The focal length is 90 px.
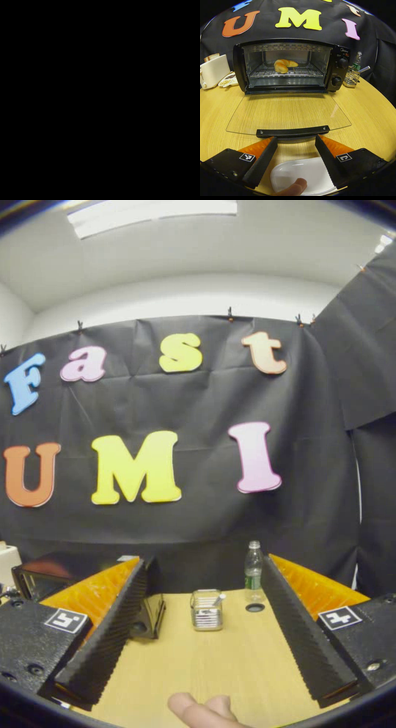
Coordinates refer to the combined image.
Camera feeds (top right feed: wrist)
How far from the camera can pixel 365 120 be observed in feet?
0.641

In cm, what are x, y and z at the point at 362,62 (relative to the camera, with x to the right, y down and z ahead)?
(60.2, -38.3, 57.3)

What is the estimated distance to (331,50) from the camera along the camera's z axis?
0.609 feet

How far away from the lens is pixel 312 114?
0.702 ft

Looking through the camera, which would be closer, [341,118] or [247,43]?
[247,43]

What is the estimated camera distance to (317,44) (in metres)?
0.173

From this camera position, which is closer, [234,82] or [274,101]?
[274,101]

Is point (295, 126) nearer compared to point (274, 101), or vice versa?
point (295, 126)

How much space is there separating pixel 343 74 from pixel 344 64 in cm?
4.2

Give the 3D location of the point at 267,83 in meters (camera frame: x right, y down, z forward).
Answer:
(-0.092, -0.052, 0.253)

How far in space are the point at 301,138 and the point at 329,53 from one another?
24.2 cm

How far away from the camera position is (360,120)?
0.196m

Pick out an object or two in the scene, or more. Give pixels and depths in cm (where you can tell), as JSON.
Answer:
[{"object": "wire holder", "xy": [351, 76]}, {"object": "plastic bottle", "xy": [357, 62], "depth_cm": 37.5}, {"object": "white plate", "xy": [302, 174]}, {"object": "black electric oven", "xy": [291, 65]}, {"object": "white toaster", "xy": [212, 71]}]

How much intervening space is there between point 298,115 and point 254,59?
254 mm

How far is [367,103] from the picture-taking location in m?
0.259

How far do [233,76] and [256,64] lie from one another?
0.201 m

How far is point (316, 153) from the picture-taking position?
13.2 cm

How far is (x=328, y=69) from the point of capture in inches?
8.78
